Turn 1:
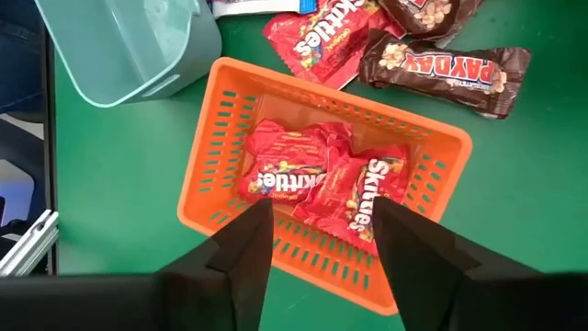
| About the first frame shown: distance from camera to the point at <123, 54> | 256 millimeters |
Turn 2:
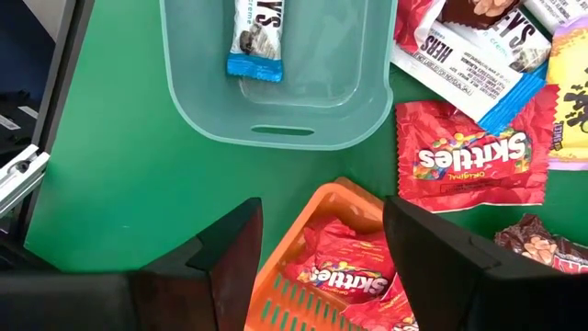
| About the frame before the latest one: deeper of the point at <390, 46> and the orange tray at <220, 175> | the orange tray at <220, 175> |
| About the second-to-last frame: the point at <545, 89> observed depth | 184 millimeters |
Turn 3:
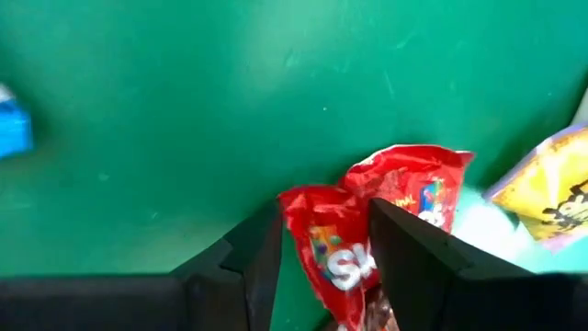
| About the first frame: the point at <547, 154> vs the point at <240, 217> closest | the point at <240, 217> |
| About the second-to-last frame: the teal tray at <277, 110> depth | 185 millimeters |
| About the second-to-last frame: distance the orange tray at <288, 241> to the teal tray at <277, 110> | 79 millimeters |
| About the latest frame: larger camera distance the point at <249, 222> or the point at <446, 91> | the point at <446, 91> |
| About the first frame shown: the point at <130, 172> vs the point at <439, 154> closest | the point at <439, 154> |
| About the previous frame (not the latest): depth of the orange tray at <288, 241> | 158 millimeters |
